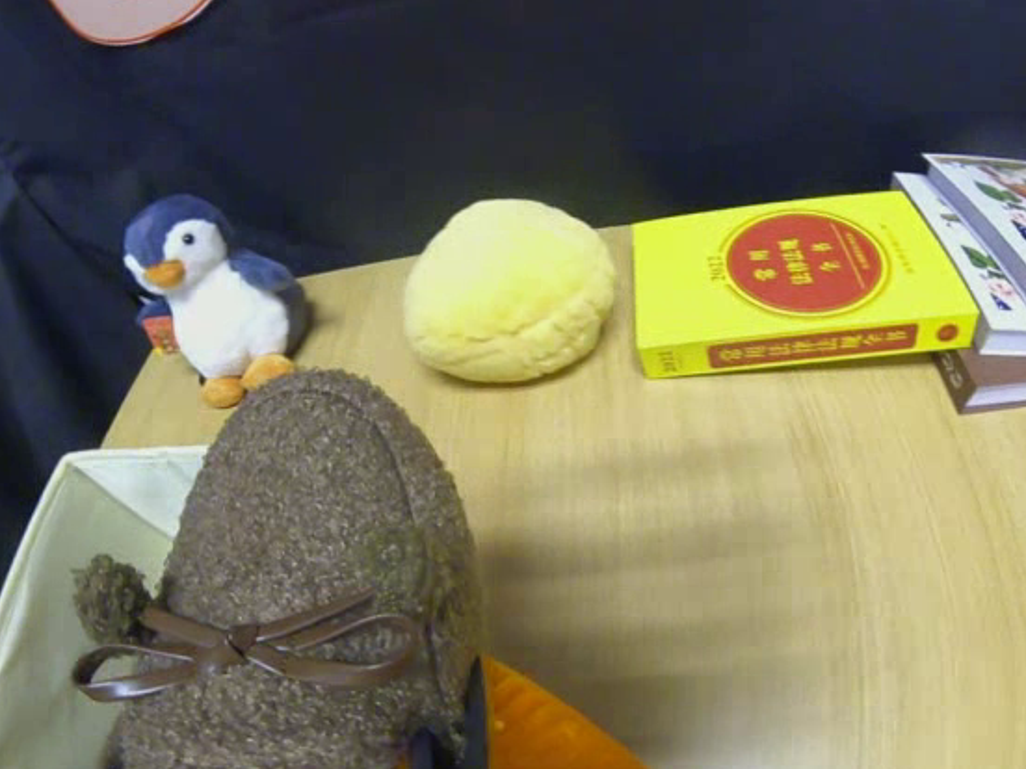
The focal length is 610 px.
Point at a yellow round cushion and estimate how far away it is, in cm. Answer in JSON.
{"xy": [513, 275], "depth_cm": 40.2}
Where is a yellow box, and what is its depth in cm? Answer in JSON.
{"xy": [811, 279], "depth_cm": 38.6}
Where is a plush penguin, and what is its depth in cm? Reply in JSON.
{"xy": [233, 294], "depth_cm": 50.1}
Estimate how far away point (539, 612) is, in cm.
35.4
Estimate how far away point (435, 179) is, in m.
0.65
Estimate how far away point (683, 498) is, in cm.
37.2
